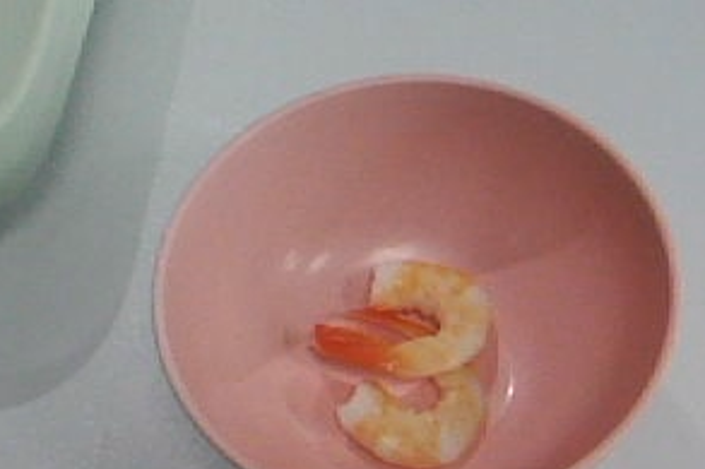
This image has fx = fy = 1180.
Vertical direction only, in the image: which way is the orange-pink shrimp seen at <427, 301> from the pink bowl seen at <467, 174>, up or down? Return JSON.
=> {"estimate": "down"}
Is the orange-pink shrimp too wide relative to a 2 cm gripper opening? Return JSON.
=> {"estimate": true}
